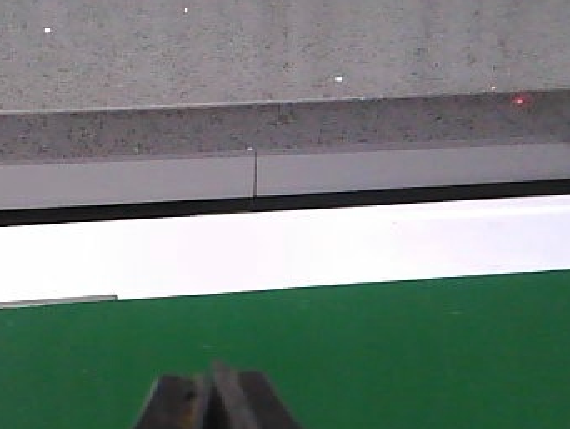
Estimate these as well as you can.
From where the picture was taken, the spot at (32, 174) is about 600 millimetres away.
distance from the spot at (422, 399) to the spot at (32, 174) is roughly 349 millimetres
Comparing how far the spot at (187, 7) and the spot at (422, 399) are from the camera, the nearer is the spot at (422, 399).
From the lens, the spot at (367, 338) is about 424 millimetres away.
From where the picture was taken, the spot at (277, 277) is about 575 millimetres away.
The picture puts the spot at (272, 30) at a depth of 700 millimetres.
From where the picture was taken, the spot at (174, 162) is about 611 millimetres away.
